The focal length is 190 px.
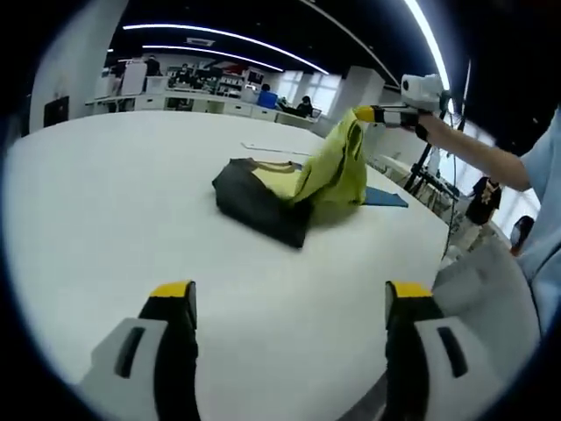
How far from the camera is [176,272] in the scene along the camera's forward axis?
157 mm

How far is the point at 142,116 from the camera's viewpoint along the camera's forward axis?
22.60 inches

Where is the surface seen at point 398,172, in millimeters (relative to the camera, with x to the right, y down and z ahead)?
(1536, -481, 2229)

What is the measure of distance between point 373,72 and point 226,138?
15.076ft

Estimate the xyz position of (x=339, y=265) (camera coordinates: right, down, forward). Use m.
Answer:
(0.071, 0.081, 0.241)

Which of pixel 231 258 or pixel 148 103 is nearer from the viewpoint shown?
pixel 231 258

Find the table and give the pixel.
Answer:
(105, 219)

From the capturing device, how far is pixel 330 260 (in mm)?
246

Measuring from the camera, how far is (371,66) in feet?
10.71

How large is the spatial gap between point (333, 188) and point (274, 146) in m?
0.41

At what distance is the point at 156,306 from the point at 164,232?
156 millimetres

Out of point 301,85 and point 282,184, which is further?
point 301,85

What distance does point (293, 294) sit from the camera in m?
0.18

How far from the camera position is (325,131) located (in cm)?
297.2

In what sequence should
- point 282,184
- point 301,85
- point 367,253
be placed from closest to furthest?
point 367,253 → point 282,184 → point 301,85

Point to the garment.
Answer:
(294,189)

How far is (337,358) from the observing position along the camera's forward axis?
124mm

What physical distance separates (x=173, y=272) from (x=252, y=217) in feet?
0.41

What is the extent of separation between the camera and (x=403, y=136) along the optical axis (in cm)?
389.6
